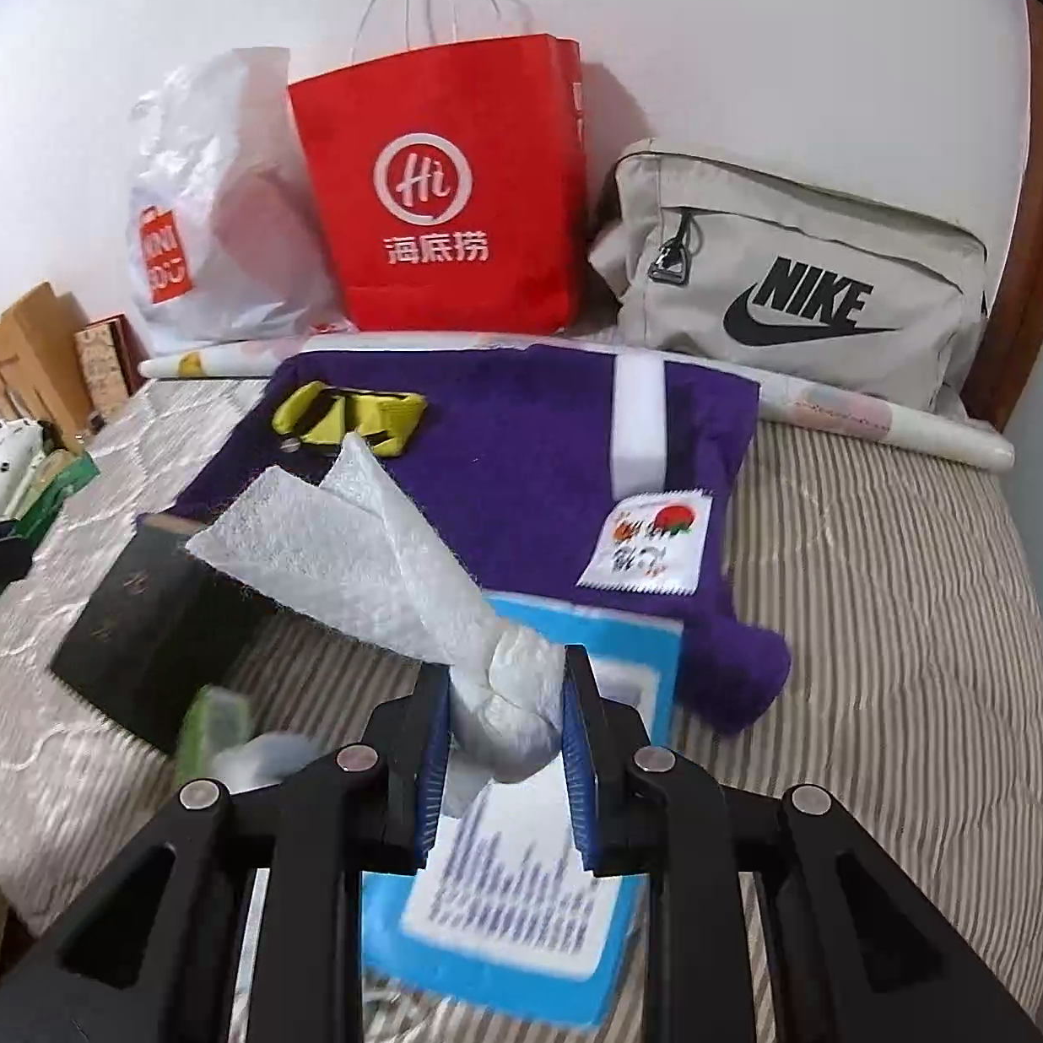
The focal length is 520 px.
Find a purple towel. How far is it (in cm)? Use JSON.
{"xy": [520, 478], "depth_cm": 33.3}
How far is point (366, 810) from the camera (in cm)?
6.7
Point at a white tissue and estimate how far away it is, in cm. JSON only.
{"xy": [376, 562], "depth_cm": 10.8}
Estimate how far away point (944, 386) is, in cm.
32.4
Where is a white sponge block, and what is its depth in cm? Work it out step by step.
Location: (639, 425)
Endpoints: (611, 424), (665, 424)
Span in pixels = 665 - 611 = 54 px
True span ≈ 3.0 cm
Depth = focal length · true span / span in pixels = 520 · 3.0 / 54 = 28.9 cm
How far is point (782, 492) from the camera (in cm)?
31.4
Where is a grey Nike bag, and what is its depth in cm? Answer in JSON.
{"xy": [799, 290], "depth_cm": 30.8}
